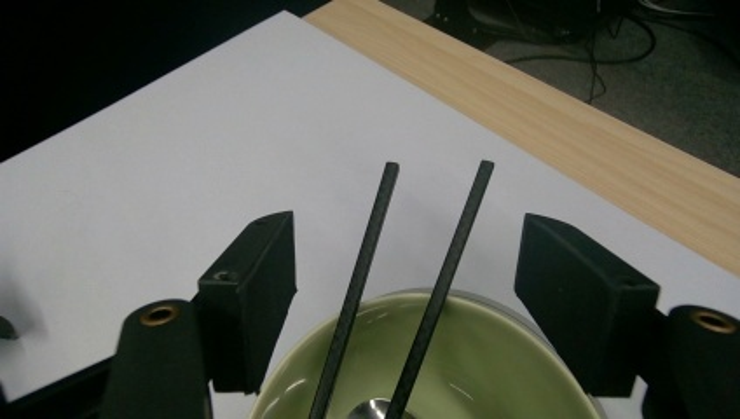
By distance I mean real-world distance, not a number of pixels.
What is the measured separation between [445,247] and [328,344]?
0.112 meters

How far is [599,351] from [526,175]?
210 mm

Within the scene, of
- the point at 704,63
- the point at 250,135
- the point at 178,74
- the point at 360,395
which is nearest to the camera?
the point at 360,395

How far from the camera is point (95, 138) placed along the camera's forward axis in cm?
32.4

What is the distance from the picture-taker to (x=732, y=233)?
248 mm

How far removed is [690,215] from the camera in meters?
0.258

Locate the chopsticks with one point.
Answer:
(374, 231)

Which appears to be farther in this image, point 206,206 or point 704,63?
point 704,63

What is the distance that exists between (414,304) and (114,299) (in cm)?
20.2

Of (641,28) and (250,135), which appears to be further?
(641,28)

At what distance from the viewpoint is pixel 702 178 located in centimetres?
27.3

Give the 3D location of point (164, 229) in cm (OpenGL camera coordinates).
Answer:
(-14.4, -1.4, -26.5)

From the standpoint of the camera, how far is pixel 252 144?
11.92 inches

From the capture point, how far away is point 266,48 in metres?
0.371

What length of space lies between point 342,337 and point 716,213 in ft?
0.902

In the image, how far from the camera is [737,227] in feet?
0.819

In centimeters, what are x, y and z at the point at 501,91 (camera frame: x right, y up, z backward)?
(11.9, 10.6, -34.1)

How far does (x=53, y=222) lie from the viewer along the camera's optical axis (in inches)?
10.96

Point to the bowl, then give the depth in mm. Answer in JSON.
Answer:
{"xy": [498, 367], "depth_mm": 154}
